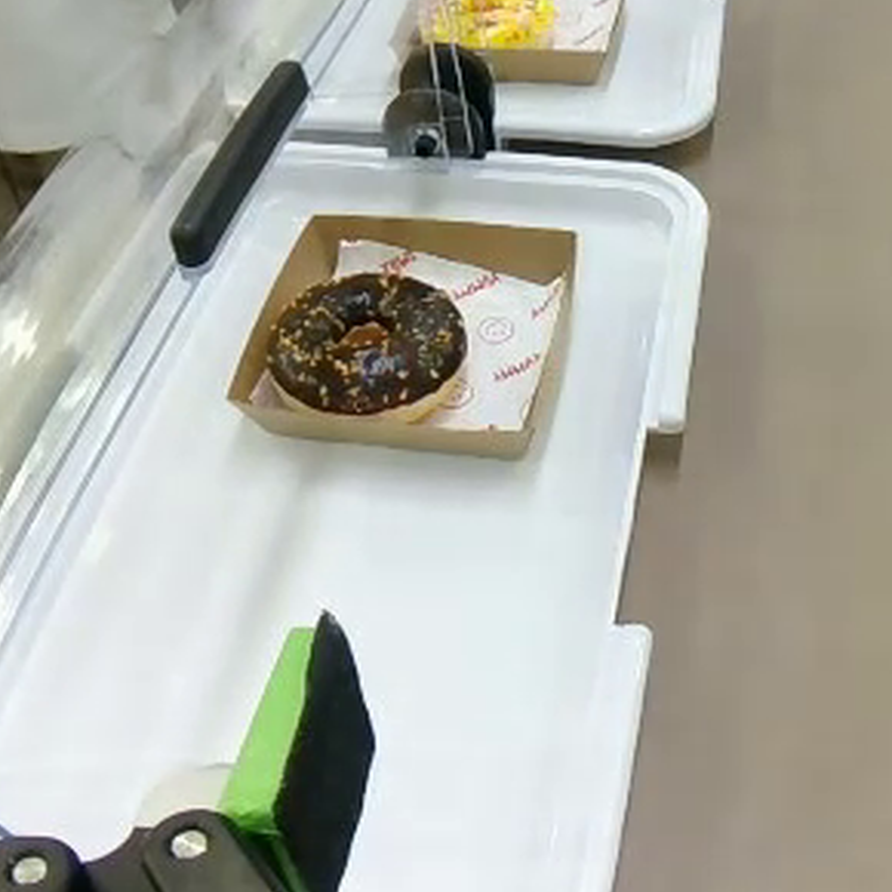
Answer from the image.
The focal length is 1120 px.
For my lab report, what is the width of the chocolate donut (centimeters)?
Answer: Looks like 9.2 cm.
